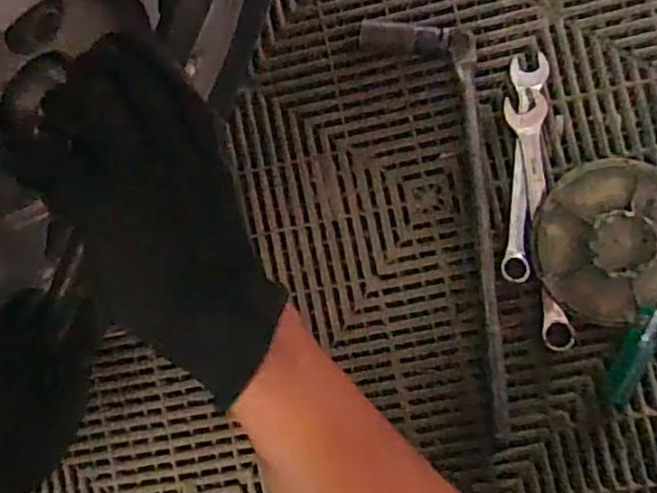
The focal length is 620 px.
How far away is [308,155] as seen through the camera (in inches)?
22.81

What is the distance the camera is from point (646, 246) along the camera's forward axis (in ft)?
1.78

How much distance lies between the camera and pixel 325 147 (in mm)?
577

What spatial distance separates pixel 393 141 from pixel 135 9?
0.29 metres

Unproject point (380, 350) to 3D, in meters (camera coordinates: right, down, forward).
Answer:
(0.047, 0.094, 0.586)

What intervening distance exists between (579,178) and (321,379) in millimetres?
360

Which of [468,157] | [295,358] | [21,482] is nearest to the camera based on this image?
[295,358]

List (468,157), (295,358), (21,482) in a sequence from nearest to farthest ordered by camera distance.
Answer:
(295,358), (21,482), (468,157)

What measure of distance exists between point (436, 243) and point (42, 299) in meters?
0.35

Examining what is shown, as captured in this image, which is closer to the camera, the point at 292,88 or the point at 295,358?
the point at 295,358

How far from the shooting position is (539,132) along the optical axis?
55.3 cm

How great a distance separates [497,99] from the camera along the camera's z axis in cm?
56.0

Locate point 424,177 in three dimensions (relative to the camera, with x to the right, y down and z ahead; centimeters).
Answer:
(8.8, -6.5, 57.3)

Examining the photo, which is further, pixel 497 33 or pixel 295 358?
pixel 497 33

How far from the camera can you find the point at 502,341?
0.56 meters

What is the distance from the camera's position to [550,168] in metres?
0.56

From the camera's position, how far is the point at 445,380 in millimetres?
579

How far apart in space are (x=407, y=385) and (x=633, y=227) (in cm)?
24.0

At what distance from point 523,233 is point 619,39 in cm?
19.3

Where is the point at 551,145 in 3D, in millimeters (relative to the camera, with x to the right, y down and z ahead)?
(199, -92, 559)

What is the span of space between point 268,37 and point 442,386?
1.189 feet

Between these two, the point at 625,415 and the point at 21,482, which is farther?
the point at 625,415

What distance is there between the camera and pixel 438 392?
0.58 metres
